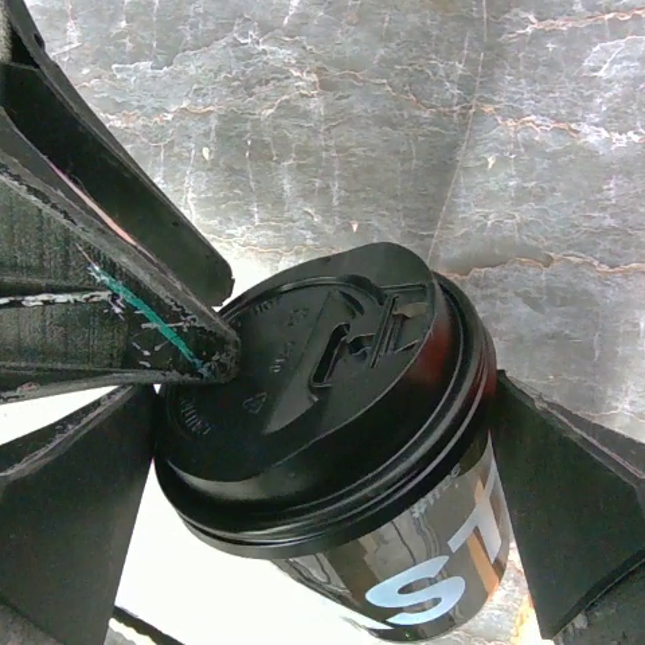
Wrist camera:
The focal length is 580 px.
In the left-right direction, the held cup @ [332, 390] is displaced from the claw by 0.3 centimetres to the right.
